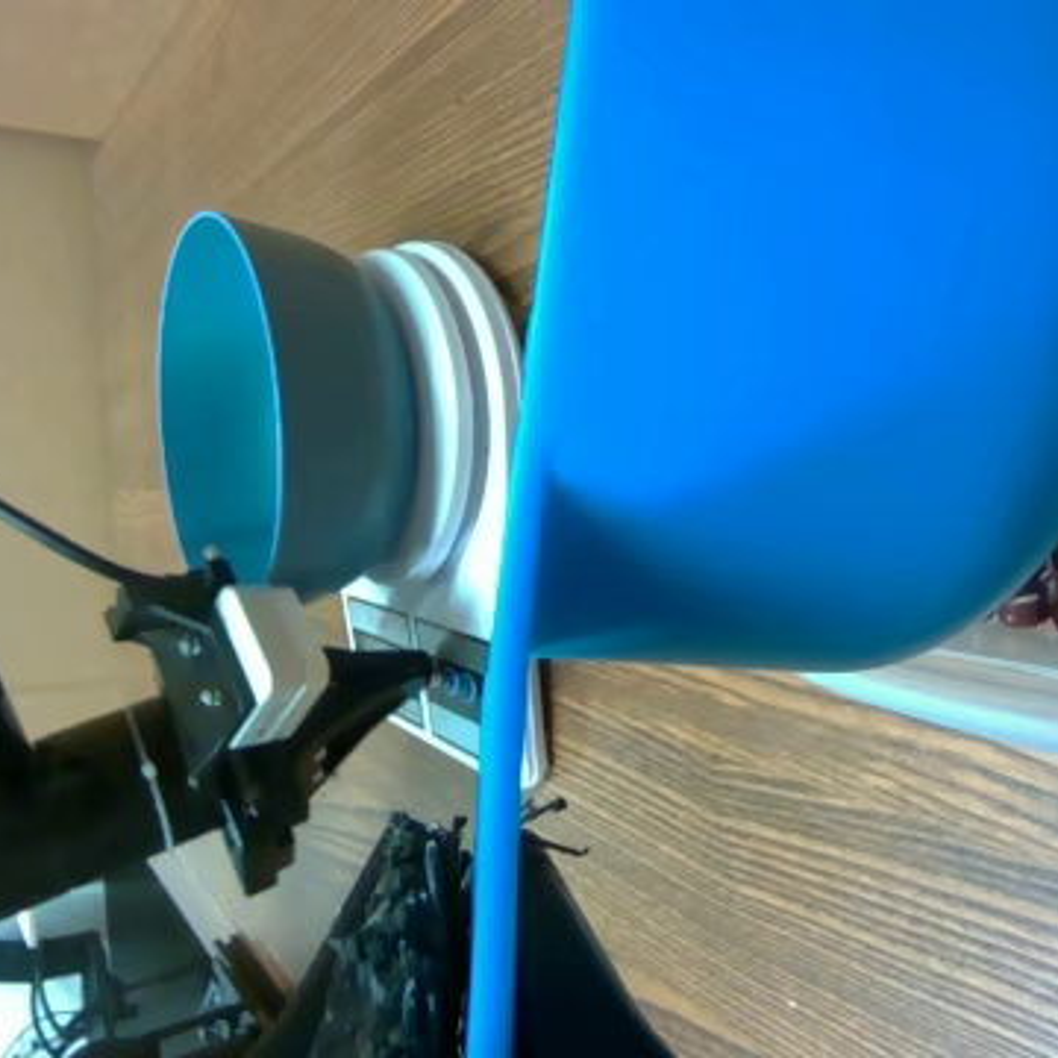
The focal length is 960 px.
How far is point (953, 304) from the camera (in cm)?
9.6
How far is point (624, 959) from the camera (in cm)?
34.9
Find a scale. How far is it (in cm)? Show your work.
Position in the image: (418, 603)
Edges: (417, 736), (443, 246)
Size in the image = √((443 − 417)² + (736 − 246)²) = 491 px
Real size ≈ 22.1 cm
Distance = focal length × real size / size in the image = 960 × 22.1 / 491 = 43.2 cm
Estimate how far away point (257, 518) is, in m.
0.45
